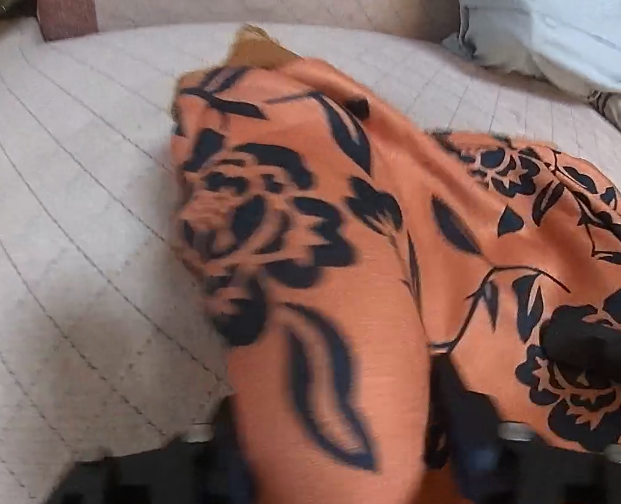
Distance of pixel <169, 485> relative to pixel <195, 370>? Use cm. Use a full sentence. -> The estimated distance from pixel <169, 485> to pixel <195, 370> is 9.0 centimeters.
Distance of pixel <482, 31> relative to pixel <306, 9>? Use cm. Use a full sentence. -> The estimated distance from pixel <482, 31> to pixel <306, 9> is 19.5 centimeters.
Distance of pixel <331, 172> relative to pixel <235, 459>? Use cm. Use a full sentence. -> The estimated distance from pixel <331, 172> to pixel <235, 459> is 8.9 centimeters.
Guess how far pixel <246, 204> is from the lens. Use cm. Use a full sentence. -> The distance between the lens and pixel <246, 204> is 11.3 centimeters.
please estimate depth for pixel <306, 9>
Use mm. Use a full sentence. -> From the viewpoint of this photo, pixel <306, 9> is 340 millimeters away.
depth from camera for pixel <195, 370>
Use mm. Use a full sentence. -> The distance from the camera to pixel <195, 370> is 151 millimeters.
